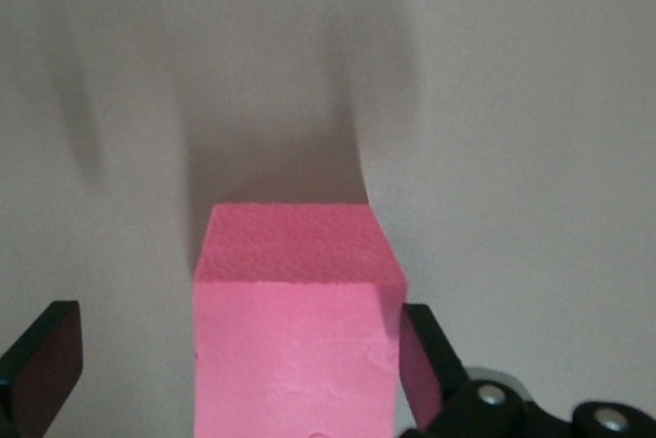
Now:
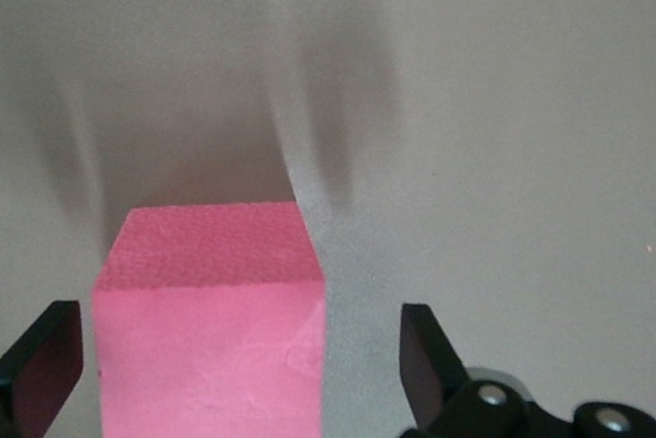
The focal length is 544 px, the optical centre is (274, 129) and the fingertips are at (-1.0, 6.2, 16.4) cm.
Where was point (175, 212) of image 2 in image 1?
[257, 209]
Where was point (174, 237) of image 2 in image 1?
[260, 233]
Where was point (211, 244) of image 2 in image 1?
[296, 242]
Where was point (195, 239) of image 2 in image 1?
[280, 237]
